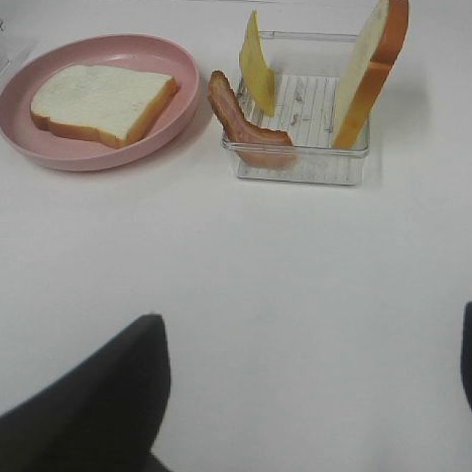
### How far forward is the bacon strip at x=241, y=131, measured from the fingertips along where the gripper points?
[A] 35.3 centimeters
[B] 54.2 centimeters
A

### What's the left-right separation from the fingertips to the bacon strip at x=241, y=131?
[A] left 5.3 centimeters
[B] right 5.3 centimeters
A

